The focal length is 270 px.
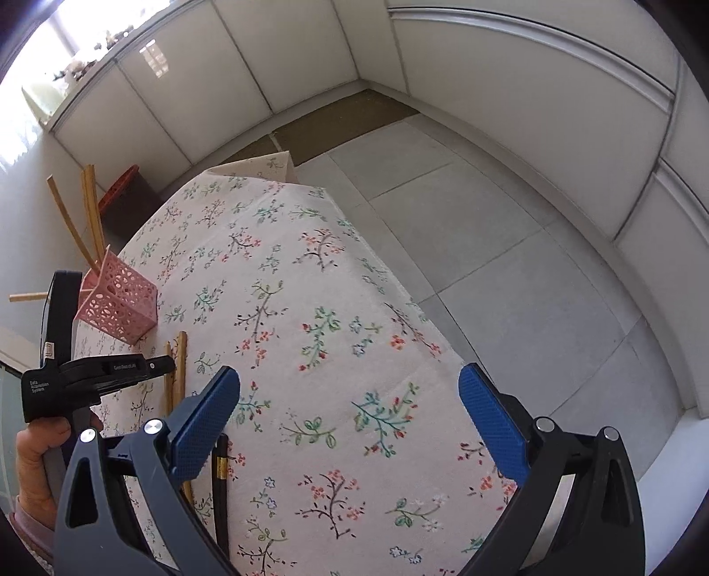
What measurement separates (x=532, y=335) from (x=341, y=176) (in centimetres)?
62.3

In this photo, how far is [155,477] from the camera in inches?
1.61

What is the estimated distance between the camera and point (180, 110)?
2.383 feet

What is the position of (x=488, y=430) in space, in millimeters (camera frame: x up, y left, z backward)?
(-48, -48, -78)

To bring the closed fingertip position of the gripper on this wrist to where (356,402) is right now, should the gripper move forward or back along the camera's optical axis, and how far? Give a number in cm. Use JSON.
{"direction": "forward", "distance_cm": 5.3}

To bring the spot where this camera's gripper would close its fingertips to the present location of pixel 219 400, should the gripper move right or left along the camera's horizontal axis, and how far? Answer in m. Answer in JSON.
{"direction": "left", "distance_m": 0.049}

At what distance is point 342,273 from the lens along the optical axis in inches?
9.27

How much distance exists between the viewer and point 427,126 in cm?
74.3

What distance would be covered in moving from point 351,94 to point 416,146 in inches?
23.04

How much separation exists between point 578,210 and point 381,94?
3.048 ft

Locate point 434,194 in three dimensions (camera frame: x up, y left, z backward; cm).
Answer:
(23.5, -20.1, -59.9)

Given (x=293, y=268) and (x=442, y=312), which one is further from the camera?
(x=442, y=312)

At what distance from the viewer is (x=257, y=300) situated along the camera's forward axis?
0.822 feet

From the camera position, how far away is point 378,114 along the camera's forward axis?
852 mm

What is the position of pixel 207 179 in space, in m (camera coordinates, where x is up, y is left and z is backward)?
(0.194, 0.243, -0.391)

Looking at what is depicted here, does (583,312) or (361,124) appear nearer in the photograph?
(583,312)

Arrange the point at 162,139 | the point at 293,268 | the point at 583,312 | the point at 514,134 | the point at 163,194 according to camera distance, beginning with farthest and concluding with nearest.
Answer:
the point at 163,194
the point at 162,139
the point at 514,134
the point at 583,312
the point at 293,268

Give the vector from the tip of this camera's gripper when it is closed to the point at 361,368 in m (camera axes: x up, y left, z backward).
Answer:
(-0.018, -0.007, -0.064)

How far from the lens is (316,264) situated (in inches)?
9.78

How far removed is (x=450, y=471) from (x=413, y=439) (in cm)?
3.5

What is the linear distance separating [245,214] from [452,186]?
495mm

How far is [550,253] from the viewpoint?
1.467 feet

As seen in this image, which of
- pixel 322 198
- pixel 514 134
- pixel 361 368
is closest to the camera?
pixel 361 368

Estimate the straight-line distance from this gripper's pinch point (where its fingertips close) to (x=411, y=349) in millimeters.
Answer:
74

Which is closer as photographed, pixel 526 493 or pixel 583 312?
pixel 526 493

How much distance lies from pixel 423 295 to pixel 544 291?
242 millimetres

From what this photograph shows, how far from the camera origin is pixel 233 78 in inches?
28.66
